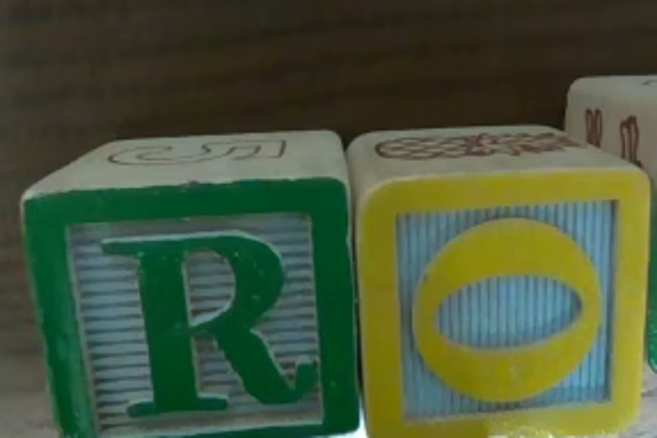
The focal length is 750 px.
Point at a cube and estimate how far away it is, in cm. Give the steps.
Location: (184, 230)
Endpoints: (37, 307), (351, 273)
Size in pixels = √((351 − 37)² + (307 − 273)²) = 316 px
Real size ≈ 2.9 cm
Distance from the camera = focal length × real size / size in pixels = 750 × 2.9 / 316 = 6.9 cm
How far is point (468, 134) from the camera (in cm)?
9.4
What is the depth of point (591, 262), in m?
0.076
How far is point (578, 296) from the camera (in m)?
0.076
